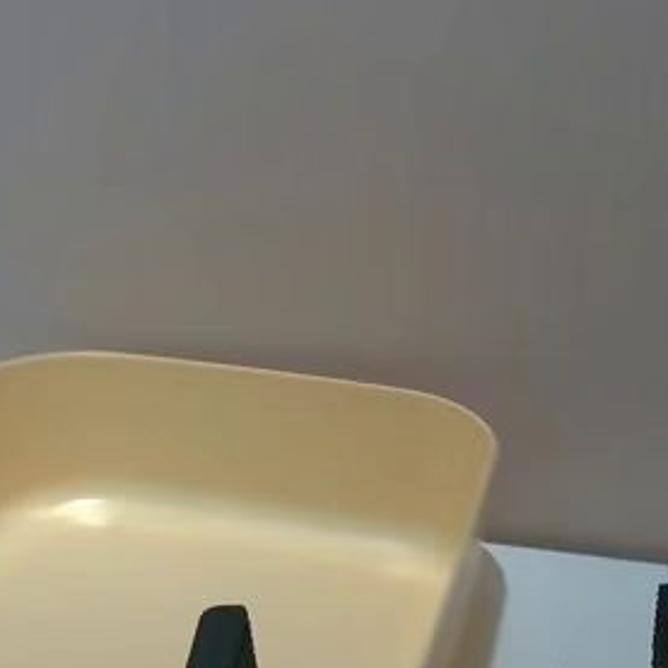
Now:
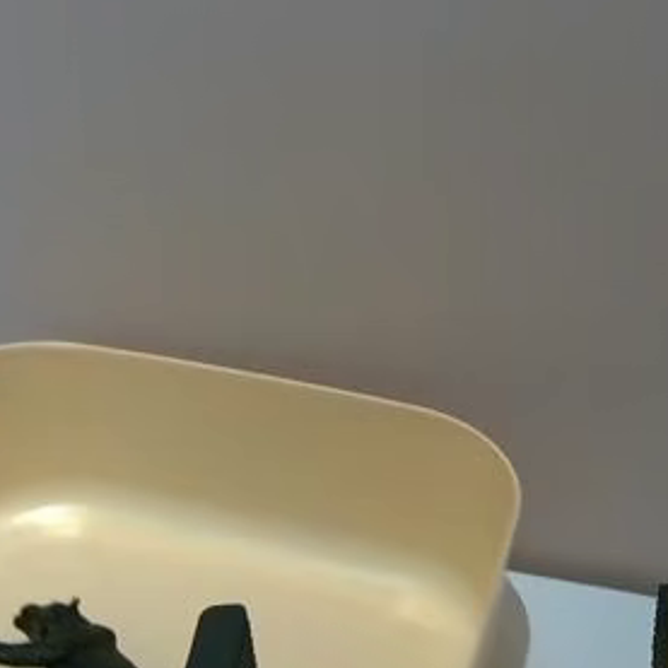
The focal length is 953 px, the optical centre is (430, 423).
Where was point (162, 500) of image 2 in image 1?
[175, 493]
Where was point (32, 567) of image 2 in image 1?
[60, 550]
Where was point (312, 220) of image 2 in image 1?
[312, 232]
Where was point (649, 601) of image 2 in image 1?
[607, 563]
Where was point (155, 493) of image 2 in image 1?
[169, 487]
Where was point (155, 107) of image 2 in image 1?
[184, 142]
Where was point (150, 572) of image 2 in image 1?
[166, 552]
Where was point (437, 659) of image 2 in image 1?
[425, 607]
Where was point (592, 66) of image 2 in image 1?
[535, 95]
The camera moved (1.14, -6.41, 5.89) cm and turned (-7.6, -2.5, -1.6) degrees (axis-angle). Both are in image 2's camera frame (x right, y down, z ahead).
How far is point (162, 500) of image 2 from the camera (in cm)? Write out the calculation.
Same point in image 1: (175, 493)
Lens distortion: small
With the camera's turn undone = (175, 493) rotated by (7.6, 2.5, 1.6) degrees = (219, 360)
Disparity in y = 360 − 500 = -140 px
Pixels from centre = 360 − 423 = -63 px
Depth = (focal length × move down − pixels from centre × move ahead) ÷ disparity = (953 × (-6.41) − (-63) × 5.89) ÷ (-140) = (-6108.73 − (-371.07)) ÷ (-140) = -5737.66 ÷ (-140) = 41.0 cm
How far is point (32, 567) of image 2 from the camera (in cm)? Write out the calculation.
Same point in image 1: (60, 550)
Lens distortion: small
With the camera's turn undone = (60, 550) rotated by (7.6, 2.5, 1.6) degrees = (108, 412)
Disparity in y = 412 − 567 = -155 px
Pixels from centre = 412 − 423 = -11 px
Depth = (focal length × move down − pixels from centre × move ahead) ÷ disparity = (953 × (-6.41) − (-11) × 5.89) ÷ (-155) = (-6108.73 − (-64.79)) ÷ (-155) = -6043.94 ÷ (-155) = 39.0 cm
